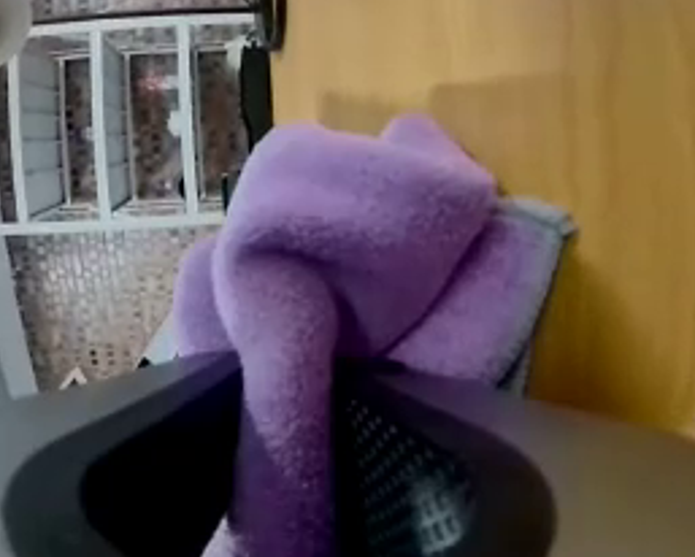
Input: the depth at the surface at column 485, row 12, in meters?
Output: About 0.102 m
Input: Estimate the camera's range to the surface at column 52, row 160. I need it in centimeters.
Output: About 188.7 cm
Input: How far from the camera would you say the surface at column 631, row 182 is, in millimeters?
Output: About 77 mm
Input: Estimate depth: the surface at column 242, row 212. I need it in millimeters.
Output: About 102 mm
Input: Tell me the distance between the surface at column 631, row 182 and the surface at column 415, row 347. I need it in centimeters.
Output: About 6.8 cm
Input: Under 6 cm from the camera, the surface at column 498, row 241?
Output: No
